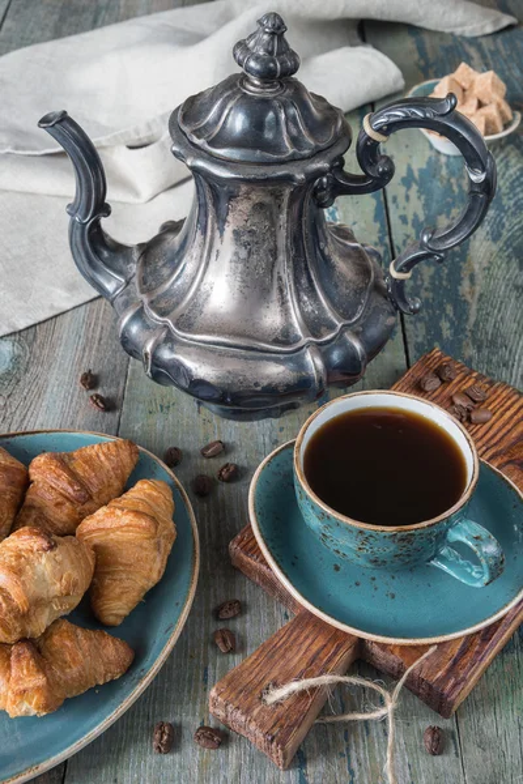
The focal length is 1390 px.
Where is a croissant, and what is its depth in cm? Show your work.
Location: (128, 548)
Endpoints: (103, 622), (152, 480)
Size in the image = sqrt((152 - 103)^2 + (622 - 480)^2) = 150 px
Actual size ≈ 7.3 cm
Depth = focal length * actual size / size in the image = 1390 * 7.3 / 150 = 67.6 cm
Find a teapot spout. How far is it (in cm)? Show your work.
Location: (90, 212)
Endpoints: (63, 111), (114, 298)
Size in the image = sqrt((114 - 63)^2 + (298 - 111)^2) = 194 px
Actual size ≈ 10.6 cm
Depth = focal length * actual size / size in the image = 1390 * 10.6 / 194 = 75.9 cm
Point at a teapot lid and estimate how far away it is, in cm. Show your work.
Location: (262, 106)
Endpoints: (171, 122), (319, 96)
Size in the image = sqrt((319 - 171)^2 + (122 - 96)^2) = 150 px
Actual size ≈ 7.4 cm
Depth = focal length * actual size / size in the image = 1390 * 7.4 / 150 = 68.6 cm
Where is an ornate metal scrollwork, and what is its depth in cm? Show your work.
Location: (383, 177)
Endpoints: (412, 312), (420, 98)
Size in the image = sqrt((420 - 412)^2 + (312 - 98)^2) = 214 px
Actual size ≈ 10.9 cm
Depth = focal length * actual size / size in the image = 1390 * 10.9 / 214 = 70.8 cm
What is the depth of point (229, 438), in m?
0.811
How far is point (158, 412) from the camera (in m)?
0.828
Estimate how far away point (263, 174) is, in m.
0.675
